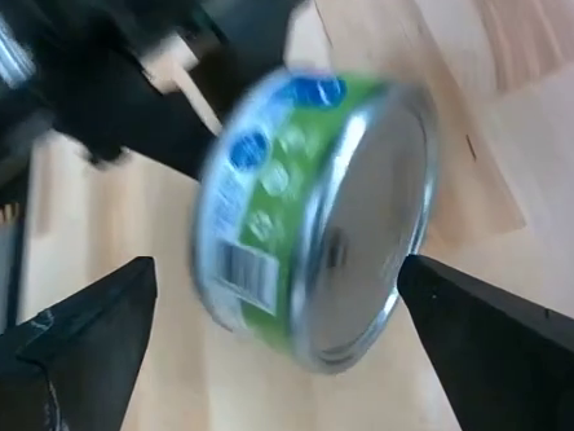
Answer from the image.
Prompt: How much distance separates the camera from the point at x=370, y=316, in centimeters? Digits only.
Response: 13.4

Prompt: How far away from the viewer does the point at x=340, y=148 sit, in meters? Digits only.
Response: 0.089

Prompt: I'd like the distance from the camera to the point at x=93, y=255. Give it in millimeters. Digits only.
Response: 238

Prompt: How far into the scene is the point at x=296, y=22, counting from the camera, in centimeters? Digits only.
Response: 21.7

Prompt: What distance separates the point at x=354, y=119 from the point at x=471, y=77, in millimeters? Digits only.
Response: 99

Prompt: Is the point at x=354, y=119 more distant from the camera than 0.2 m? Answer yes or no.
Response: No.

